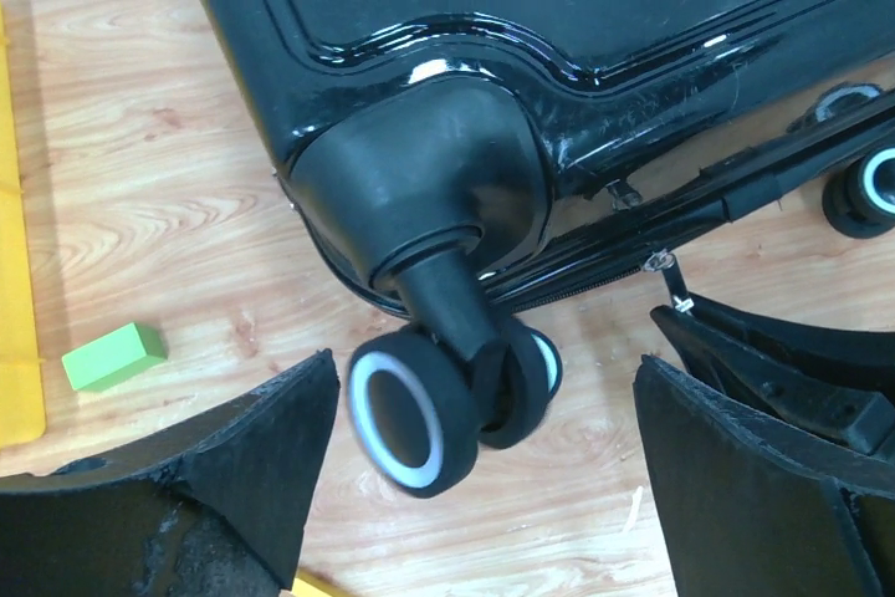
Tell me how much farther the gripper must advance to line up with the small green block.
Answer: around 0.104 m
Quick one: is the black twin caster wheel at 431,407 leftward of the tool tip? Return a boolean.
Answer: true
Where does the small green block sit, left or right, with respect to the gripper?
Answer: left
